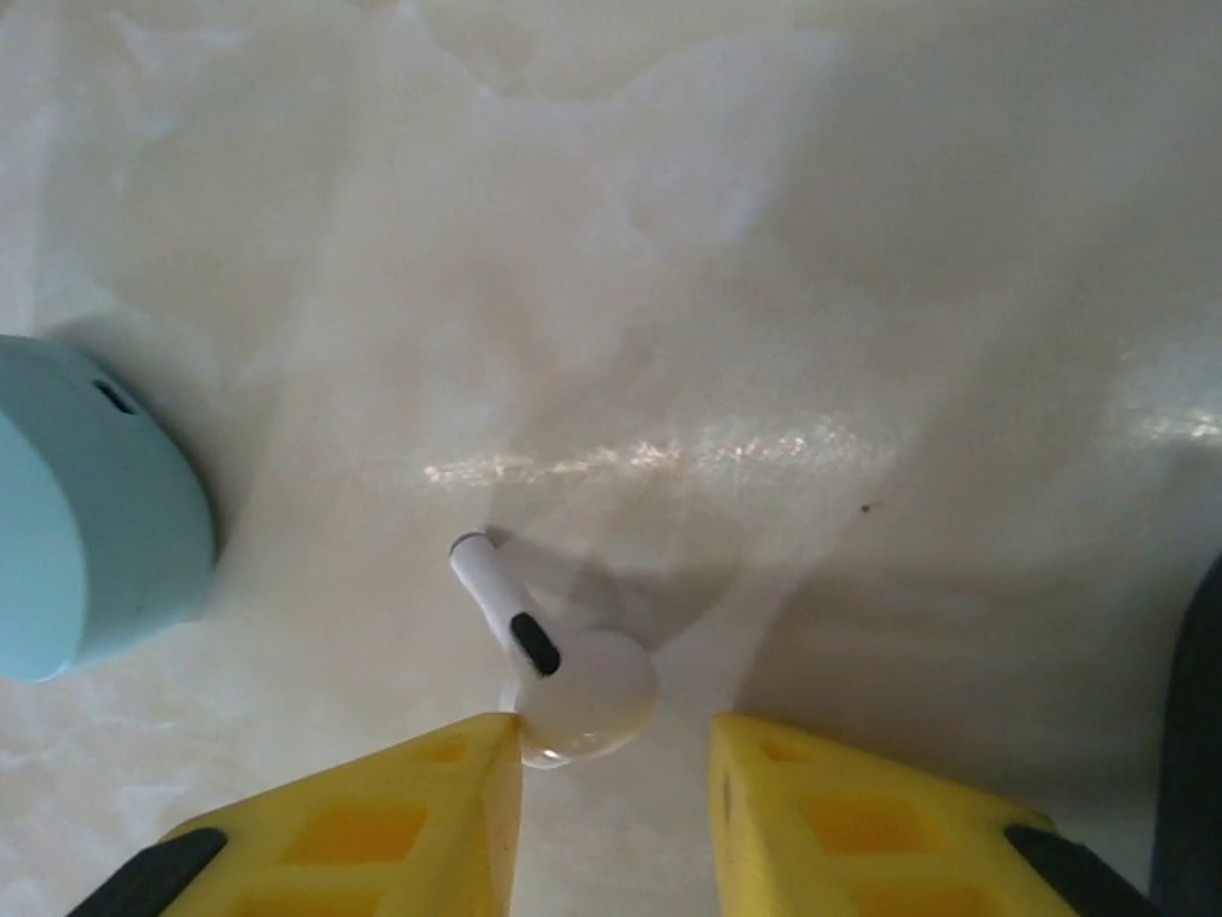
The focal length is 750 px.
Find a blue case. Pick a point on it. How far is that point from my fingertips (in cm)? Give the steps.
Where the fingertips would meet: pixel (616, 750), depth ≈ 9.3 cm
Blue case: pixel (86, 505), depth ≈ 10.1 cm
Ahead = object depth − fingertip depth = 10.1 − 9.3 = 0.8 cm
Right of the fingertips ≈ -7.2 cm
Down from the fingertips ≈ -3.0 cm
Straight-line distance = √(ahead² + right² + down²) = √(0.8² + (-7.2)² + (-3.0)²) = 7.8 cm
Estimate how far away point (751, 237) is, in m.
0.083
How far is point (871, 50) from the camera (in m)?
0.076
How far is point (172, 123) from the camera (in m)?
0.114
